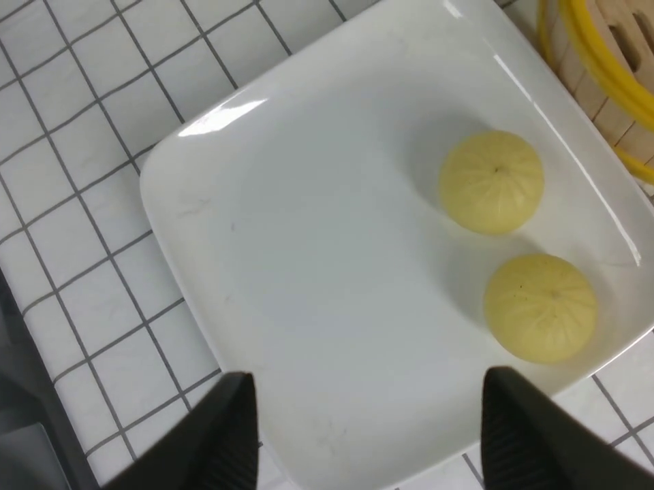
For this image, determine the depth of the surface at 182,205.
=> about 38.1 centimetres
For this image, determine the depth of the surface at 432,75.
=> about 37.7 centimetres
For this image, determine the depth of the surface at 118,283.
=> about 39.5 centimetres
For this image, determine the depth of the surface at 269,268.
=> about 37.0 centimetres
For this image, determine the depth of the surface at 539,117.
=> about 35.2 centimetres
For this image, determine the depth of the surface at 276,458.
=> about 33.8 centimetres
